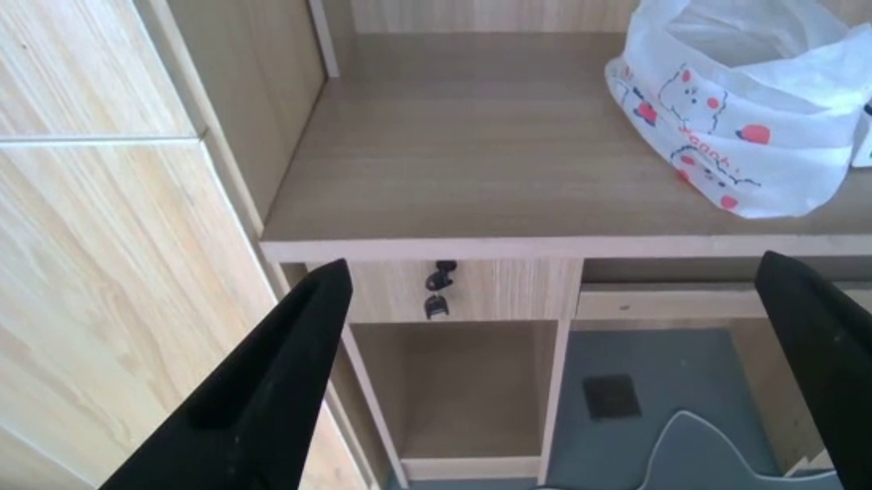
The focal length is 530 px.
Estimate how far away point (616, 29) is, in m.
0.752
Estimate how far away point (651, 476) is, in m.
1.000
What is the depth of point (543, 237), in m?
0.487
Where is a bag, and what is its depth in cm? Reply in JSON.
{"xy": [758, 104], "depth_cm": 44.9}
